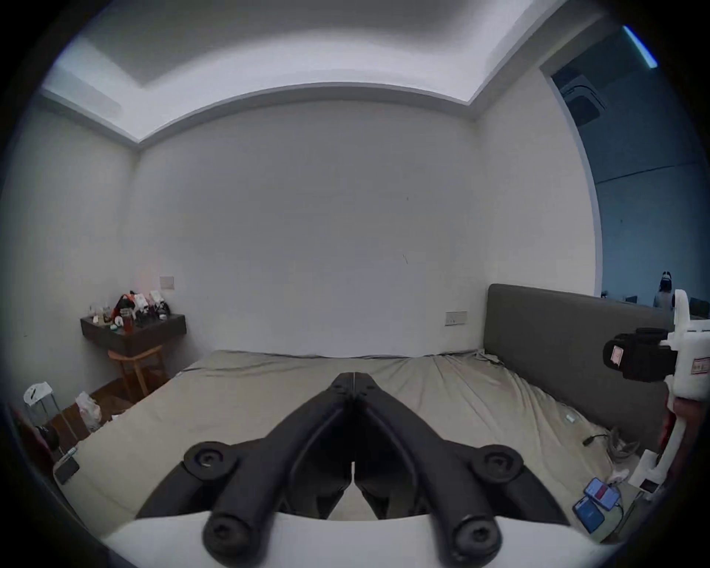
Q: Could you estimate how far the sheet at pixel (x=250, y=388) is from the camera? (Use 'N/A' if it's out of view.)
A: about 3ft
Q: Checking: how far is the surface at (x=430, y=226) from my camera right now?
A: about 4ft
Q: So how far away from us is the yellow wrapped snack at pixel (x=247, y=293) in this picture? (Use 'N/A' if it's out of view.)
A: N/A
